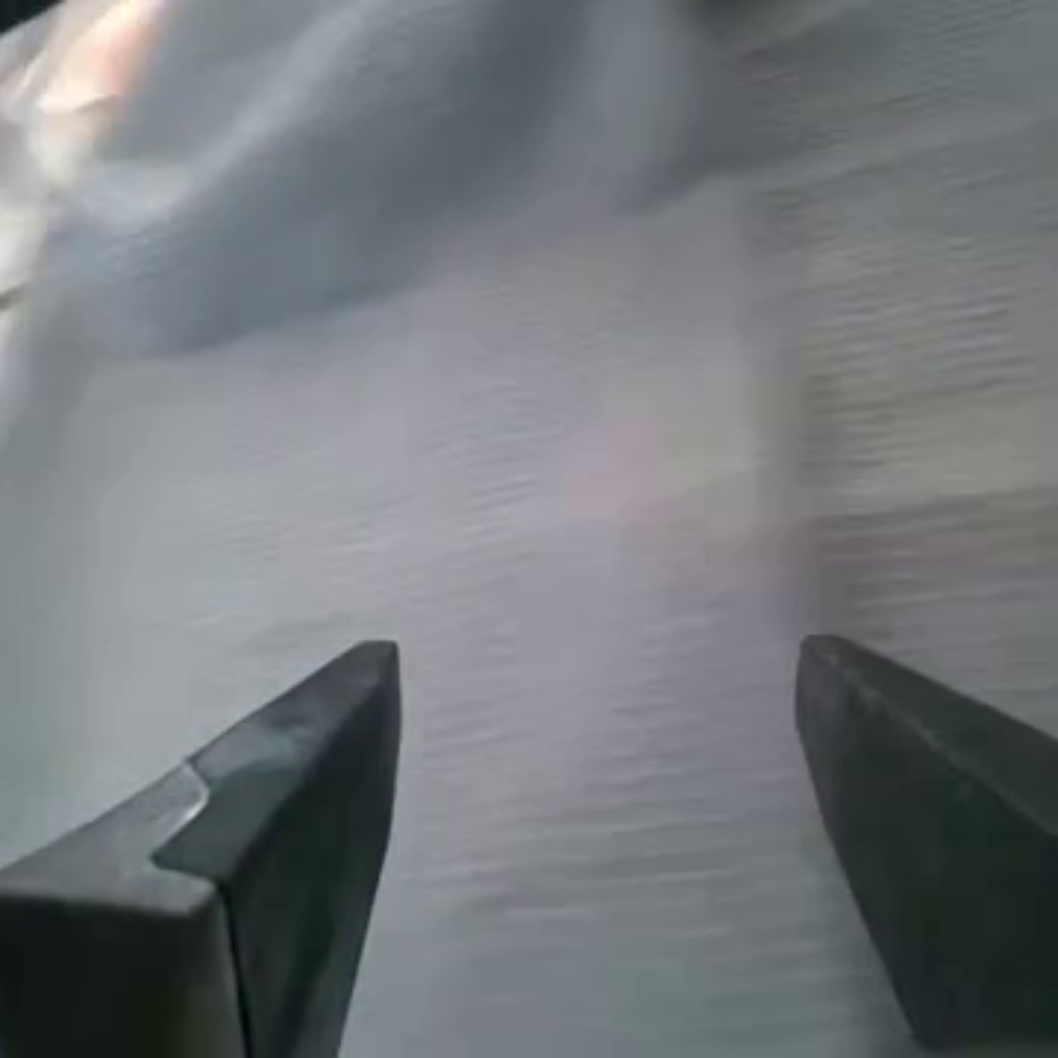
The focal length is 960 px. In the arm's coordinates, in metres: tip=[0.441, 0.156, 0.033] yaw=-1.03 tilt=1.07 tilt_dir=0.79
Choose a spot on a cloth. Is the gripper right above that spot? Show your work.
Cloth: at (618, 339)
Where the gripper would land: (695, 809)
Error right in the picture ≈ -0.003 m
Error up in the picture ≈ 0.096 m
Picture right, in the arm's axes = (cos(yaw), sin(yaw)) = (cos(-1.03), sin(-1.03)) = (0.515, -0.857)
Picture up, in the arm's axes = (-sin(yaw), cos(yaw)) = (0.857, 0.515)
Move = error right × picture right + error up × picture up = -0.003 × (0.515, -0.857) + 0.096 × (0.857, 0.515) = (0.081, 0.052) m
New position = tip + move = (0.441, 0.156) + (0.081, 0.052) = (0.522, 0.208) m
Length of the move = √(0.081² + 0.052²) = 0.096 m
Lined up (within 0.02 m)? 0.096 ≥ 0.02, so no
